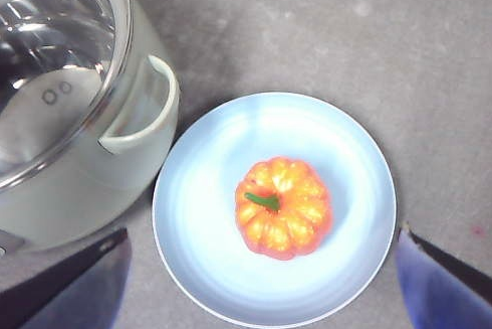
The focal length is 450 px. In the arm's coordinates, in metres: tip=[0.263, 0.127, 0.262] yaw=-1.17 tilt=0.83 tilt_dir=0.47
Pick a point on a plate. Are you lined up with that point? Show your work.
Plate: pixel (248, 289)
Spot straight below the gripper: (282, 323)
Error right in the image ≈ -0.028 m
Error up in the image ≈ 0.028 m
Image right, in the arm's axes = (cos(yaw), sin(yaw)) = (cos(-1.17), sin(-1.17)) = (0.390, -0.921)
Image up, in the arm's axes = (-sin(yaw), cos(yaw)) = (0.921, 0.390)
Move = error right × image right + error up × image up = -0.028 × (0.390, -0.921) + 0.028 × (0.921, 0.390) = (0.015, 0.037) m
Target = tip + move = (0.263, 0.127) + (0.015, 0.037) = (0.278, 0.164) m
Length of the move = √(0.015² + 0.037²) = 0.040 m
Lined up (within 0.02 m)? 0.040 ≥ 0.02, so no
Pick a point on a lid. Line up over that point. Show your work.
Lid: pixel (33, 30)
Spot straight below the gripper: (282, 323)
Error right in the image ≈ -0.227 m
Error up in the image ≈ 0.249 m
Image right, in the arm's axes = (cos(yaw), sin(yaw)) = (cos(-1.17), sin(-1.17)) = (0.390, -0.921)
Image up, in the arm's axes = (-sin(yaw), cos(yaw)) = (0.921, 0.390)
Move = error right × image right + error up × image up = -0.227 × (0.390, -0.921) + 0.249 × (0.921, 0.390) = (0.141, 0.306) m
Target = tip + move = (0.263, 0.127) + (0.141, 0.306) = (0.404, 0.433) m
Length of the move = √(0.141² + 0.306²) = 0.337 m
Lined up before the move (within 0.02 m)? 0.337 ≥ 0.02, so no
